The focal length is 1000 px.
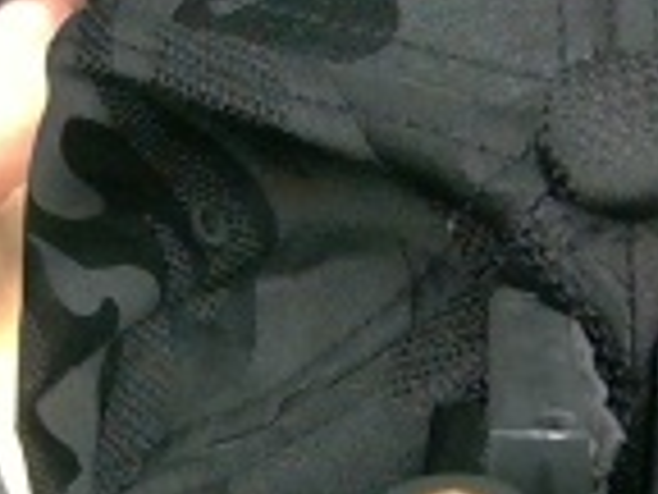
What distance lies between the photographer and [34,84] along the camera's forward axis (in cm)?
40.1

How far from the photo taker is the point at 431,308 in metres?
0.102

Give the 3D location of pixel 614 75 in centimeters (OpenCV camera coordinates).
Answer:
(2.9, -1.7, 9.7)

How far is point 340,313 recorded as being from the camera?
11.1cm

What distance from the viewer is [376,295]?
108 millimetres

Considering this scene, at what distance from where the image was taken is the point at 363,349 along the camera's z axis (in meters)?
0.106

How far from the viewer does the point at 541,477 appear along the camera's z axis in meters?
0.076

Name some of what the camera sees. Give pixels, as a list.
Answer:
- cap (559, 84)

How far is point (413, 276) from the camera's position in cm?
10.5

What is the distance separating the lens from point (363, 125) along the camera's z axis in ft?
0.336

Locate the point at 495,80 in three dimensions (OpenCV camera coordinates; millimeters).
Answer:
(18, -17, 104)
